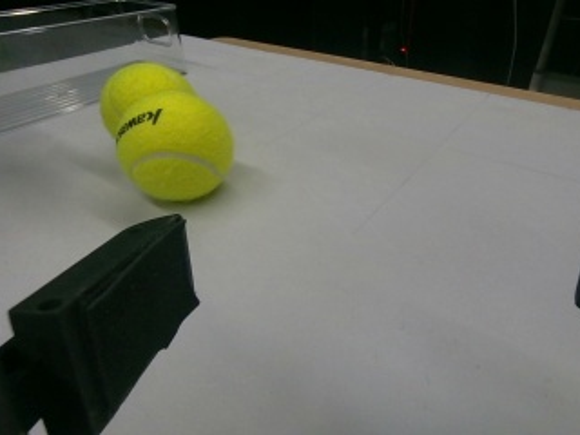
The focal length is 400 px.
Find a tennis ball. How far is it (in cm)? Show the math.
Position in the image: (174, 131)
Endpoints: (174, 91), (174, 200)
Span in pixels = 200 - 91 = 109 px
Actual span: about 6.2 cm
Distance from the camera = focal length * actual span / span in pixels = 400 * 6.2 / 109 = 22.8 cm
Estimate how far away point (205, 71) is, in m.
0.474
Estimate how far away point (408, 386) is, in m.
0.152
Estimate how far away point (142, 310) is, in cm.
7.0
